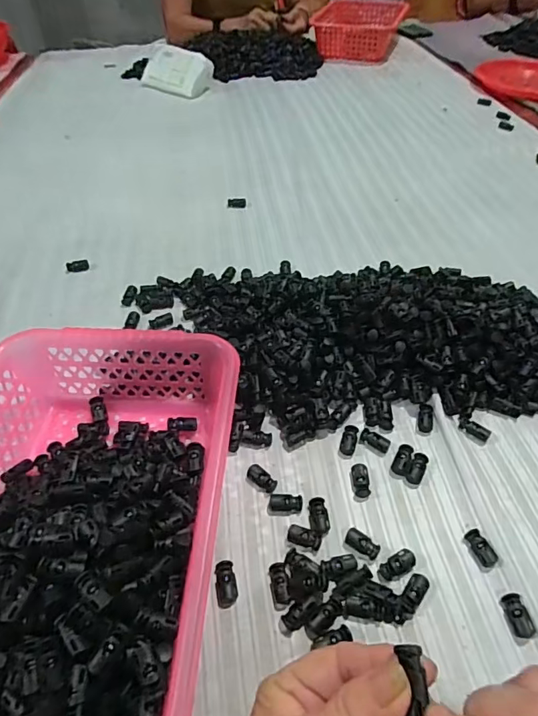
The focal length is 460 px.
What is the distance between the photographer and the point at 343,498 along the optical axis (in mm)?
388

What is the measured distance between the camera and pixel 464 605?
335mm

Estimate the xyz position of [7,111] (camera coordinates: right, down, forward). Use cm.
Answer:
(-55.3, -52.2, 98.4)

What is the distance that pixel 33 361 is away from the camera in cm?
42.0

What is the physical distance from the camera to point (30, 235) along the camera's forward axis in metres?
0.66

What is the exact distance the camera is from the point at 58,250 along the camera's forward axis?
2.081 ft

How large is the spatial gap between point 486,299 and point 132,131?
750 mm

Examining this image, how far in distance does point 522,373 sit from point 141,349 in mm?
356

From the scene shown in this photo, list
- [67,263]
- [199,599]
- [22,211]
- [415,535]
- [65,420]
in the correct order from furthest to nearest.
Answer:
[22,211], [67,263], [65,420], [415,535], [199,599]

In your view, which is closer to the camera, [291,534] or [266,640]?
[266,640]

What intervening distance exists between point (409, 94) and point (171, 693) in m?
1.09

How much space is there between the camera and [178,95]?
1.00 metres

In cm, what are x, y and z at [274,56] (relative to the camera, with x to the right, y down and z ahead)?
(1.3, -70.1, 108.0)

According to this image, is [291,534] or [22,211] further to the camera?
[22,211]

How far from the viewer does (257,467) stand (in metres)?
0.40

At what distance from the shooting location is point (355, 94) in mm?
996

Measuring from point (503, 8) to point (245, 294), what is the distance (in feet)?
4.62

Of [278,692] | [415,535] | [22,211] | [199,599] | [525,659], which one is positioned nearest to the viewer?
[278,692]

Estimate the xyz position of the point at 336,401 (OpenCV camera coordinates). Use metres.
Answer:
(0.065, 0.042, 0.450)

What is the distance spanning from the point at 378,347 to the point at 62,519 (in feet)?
1.01

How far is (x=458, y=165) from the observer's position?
765 millimetres

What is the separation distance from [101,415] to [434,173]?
0.64m

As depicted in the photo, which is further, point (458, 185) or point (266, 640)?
point (458, 185)
